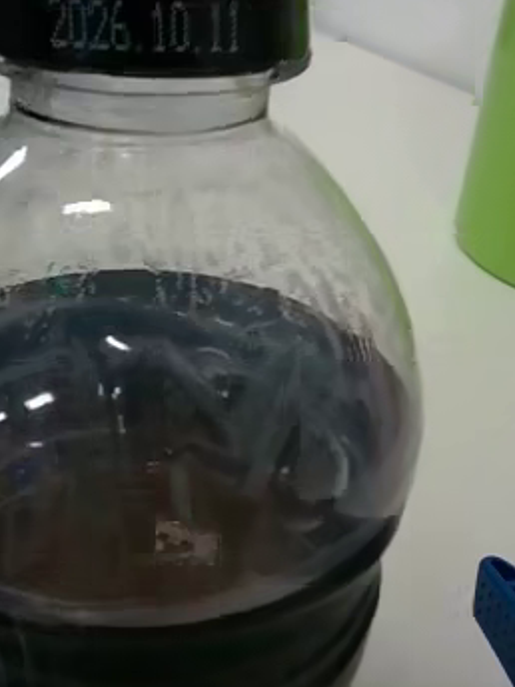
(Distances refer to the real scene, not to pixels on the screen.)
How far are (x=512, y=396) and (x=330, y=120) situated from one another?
1.155 ft

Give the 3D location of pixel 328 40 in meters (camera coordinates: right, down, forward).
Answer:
(0.074, -0.324, 0.859)

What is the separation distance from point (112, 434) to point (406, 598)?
0.580 ft

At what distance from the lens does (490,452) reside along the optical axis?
0.289 meters

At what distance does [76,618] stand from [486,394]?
0.272m

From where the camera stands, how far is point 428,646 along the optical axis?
0.214m

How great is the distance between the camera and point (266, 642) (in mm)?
79

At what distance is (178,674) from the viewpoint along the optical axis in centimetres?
7.5

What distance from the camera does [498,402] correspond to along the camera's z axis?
0.315 m

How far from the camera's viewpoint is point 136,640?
0.071 metres

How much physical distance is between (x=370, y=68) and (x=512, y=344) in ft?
1.602

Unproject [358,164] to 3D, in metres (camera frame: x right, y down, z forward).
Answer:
(0.066, -0.118, 0.533)

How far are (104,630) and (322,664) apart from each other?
32 millimetres

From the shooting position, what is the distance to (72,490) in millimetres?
71

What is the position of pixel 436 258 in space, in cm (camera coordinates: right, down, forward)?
(9.2, -4.4, 42.2)

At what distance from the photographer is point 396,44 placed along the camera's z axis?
78.6 centimetres

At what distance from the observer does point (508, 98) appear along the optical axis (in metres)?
0.382

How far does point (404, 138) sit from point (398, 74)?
0.644ft
